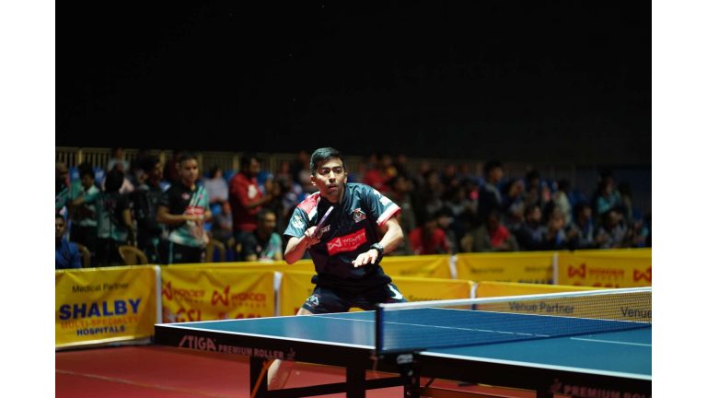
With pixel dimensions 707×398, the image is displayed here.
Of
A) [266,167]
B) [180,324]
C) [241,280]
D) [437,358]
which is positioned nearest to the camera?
[437,358]

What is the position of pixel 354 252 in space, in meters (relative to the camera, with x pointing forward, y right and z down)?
(6.30, 0.01, 0.33)

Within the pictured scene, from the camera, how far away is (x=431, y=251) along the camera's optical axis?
13.2 metres

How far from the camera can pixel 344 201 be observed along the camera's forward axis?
635 centimetres

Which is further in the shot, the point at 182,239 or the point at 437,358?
the point at 182,239

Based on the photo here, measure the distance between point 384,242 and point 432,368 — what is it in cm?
207

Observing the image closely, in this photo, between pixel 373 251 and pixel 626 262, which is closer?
pixel 373 251

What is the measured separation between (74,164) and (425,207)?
15.7ft

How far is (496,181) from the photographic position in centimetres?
1497

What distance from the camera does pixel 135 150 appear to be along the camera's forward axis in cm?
1270

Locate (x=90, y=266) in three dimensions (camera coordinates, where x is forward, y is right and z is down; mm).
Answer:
(10688, -2768, 712)

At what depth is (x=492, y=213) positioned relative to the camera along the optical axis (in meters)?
14.5

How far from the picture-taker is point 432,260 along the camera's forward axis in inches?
451

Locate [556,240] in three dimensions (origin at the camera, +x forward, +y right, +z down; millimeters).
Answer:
(14859, 2972, 613)

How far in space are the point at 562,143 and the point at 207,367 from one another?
12088 mm

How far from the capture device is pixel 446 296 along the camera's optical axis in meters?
8.48

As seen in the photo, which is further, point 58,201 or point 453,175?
point 453,175

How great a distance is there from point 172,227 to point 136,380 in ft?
9.18

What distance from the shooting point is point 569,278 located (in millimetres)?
12570

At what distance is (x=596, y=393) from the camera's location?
3.48 metres

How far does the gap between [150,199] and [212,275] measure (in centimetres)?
126

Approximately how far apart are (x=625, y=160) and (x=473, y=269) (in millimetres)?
9438

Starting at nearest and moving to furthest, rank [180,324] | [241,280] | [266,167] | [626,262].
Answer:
1. [180,324]
2. [241,280]
3. [626,262]
4. [266,167]
